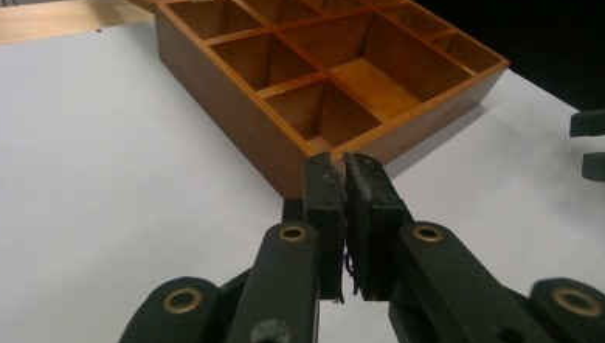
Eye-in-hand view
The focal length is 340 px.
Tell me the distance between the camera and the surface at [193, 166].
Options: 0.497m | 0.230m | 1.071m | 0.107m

0.230m

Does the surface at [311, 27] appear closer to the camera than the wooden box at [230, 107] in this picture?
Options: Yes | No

No

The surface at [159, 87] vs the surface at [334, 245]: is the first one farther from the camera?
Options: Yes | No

Yes

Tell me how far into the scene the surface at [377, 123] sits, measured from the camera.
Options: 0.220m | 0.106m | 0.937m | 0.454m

0.220m

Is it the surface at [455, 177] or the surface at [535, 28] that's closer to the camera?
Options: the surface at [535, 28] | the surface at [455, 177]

the surface at [455, 177]

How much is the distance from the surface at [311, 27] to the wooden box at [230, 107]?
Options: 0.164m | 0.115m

0.115m

